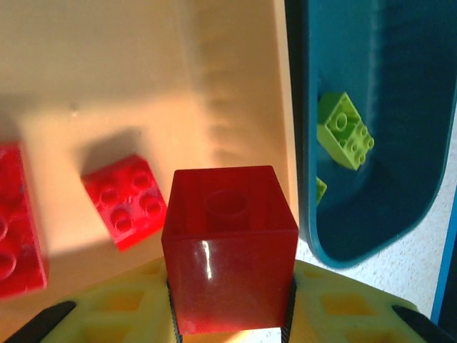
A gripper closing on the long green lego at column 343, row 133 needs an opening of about 3.7 cm.
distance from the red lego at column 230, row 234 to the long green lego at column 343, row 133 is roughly 18.4 cm
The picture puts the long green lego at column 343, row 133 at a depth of 21.9 cm.
